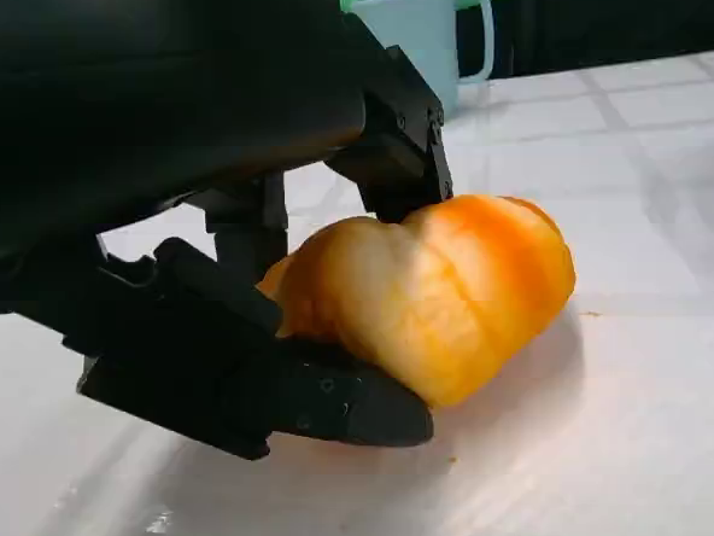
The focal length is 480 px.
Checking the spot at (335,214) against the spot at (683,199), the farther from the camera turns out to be the spot at (335,214).
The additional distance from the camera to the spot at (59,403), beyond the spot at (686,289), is 3 centimetres.
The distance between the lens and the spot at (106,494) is 15 centimetres.
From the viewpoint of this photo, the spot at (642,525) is 11 centimetres away.
